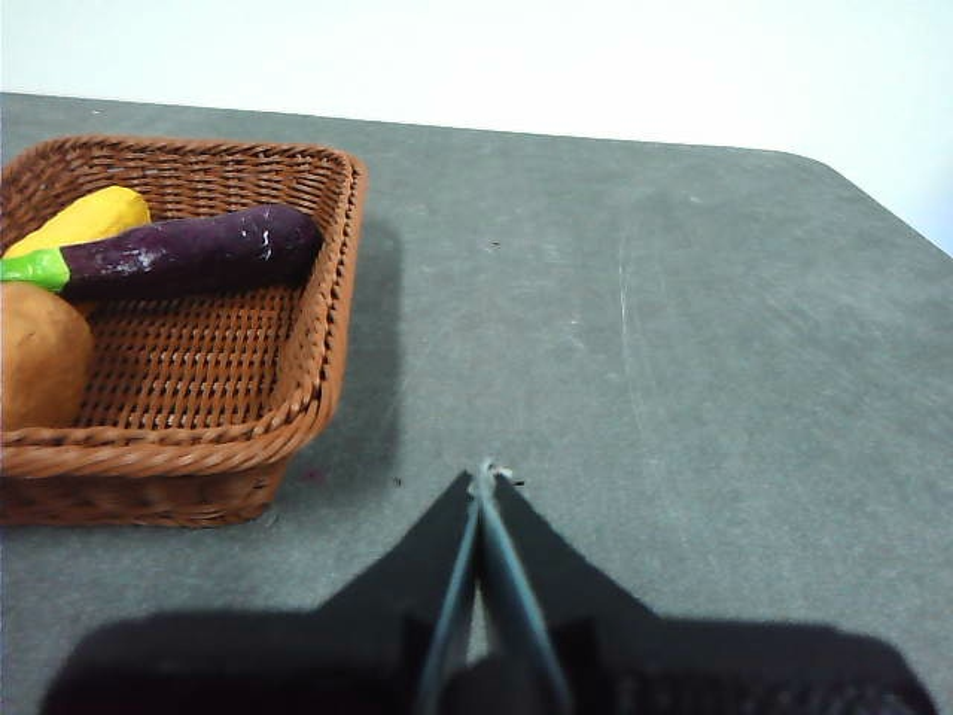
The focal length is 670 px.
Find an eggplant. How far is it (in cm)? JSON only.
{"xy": [265, 245], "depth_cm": 35.9}
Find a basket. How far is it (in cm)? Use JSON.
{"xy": [210, 388], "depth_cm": 31.4}
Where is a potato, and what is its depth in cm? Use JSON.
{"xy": [48, 338], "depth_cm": 25.2}
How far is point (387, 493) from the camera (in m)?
0.280
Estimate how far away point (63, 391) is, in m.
0.261
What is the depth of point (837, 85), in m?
0.694
